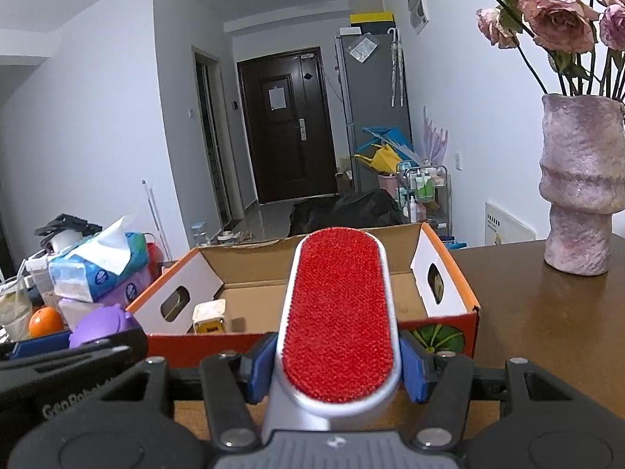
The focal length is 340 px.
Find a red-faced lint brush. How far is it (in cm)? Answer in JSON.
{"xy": [337, 364], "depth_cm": 11.7}
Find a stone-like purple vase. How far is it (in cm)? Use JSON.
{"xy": [582, 183], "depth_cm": 32.4}
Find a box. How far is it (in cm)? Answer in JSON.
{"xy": [438, 305], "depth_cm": 32.2}
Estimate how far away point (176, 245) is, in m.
2.640
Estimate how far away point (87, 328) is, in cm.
15.2
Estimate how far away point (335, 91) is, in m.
4.114
